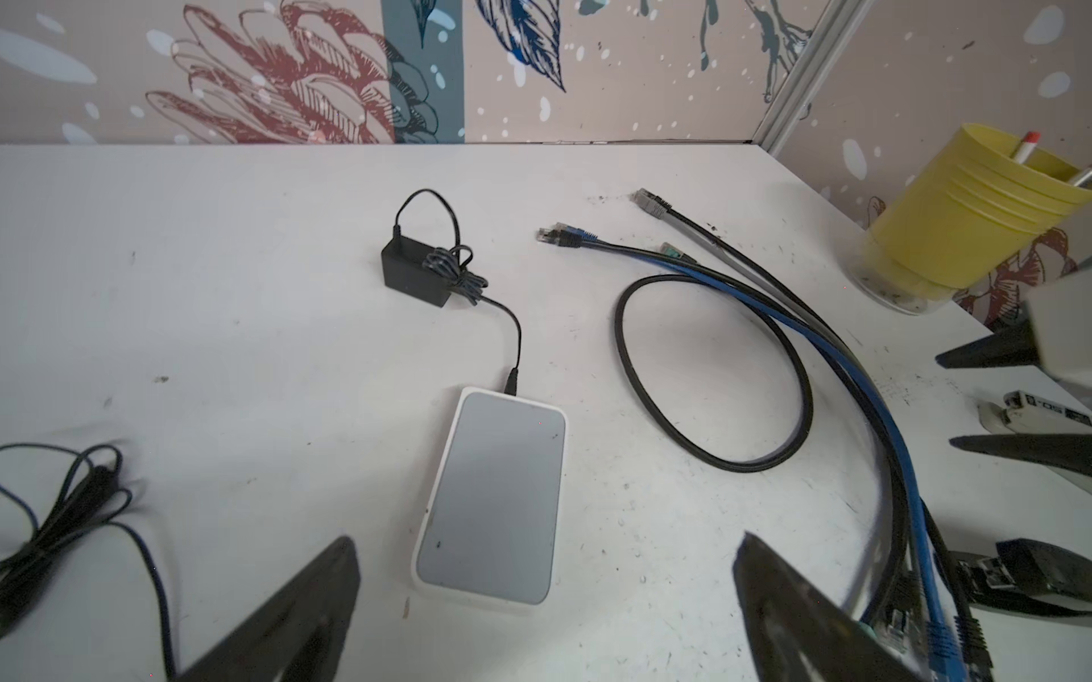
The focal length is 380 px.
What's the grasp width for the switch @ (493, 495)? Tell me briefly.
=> Probably around 6.8 cm.
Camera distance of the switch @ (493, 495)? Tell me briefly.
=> It's roughly 20.6 cm from the lens.
